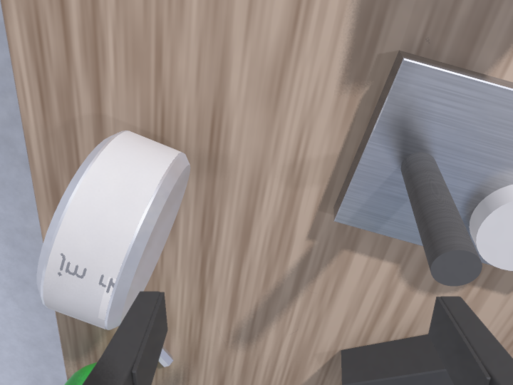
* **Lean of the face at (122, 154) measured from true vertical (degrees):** 7°
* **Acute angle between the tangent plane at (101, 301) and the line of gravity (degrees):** 87°
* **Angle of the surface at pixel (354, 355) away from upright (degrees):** 0°
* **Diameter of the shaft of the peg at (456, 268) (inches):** 0.6 in
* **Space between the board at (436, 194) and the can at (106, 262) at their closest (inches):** 2.9 in
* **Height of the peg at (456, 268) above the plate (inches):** 2.6 in
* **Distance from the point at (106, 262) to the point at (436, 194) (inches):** 4.8 in
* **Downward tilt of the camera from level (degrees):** 57°
